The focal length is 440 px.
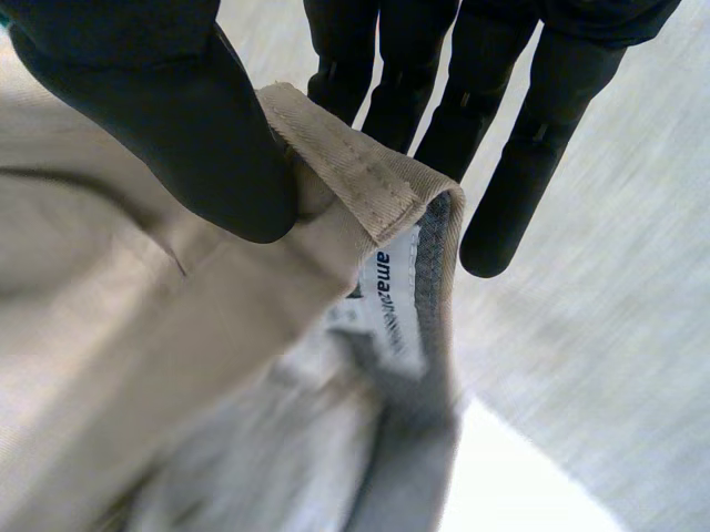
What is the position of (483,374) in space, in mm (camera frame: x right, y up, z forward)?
(191, -162, 632)

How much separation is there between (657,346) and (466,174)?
330 mm

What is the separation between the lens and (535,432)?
61.2cm

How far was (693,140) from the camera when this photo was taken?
20.43 inches

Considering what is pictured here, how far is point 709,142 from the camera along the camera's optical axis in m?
0.514

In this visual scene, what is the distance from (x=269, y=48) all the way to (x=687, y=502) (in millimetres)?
882

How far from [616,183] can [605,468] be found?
1.244 ft

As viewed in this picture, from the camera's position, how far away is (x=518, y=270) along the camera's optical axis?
1.981 feet

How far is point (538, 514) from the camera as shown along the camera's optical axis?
526 millimetres

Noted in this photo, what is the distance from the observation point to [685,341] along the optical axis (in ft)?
1.765

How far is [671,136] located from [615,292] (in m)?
0.201

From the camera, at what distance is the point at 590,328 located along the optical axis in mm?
576

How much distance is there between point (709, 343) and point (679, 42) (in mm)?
364

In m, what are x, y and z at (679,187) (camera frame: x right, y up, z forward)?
(0.400, 0.091, 0.528)

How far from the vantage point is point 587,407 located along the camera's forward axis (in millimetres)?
584

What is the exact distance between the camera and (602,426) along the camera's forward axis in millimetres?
579

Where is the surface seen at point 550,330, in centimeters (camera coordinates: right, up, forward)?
(27.3, -9.4, 59.5)

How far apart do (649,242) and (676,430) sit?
24.2 centimetres
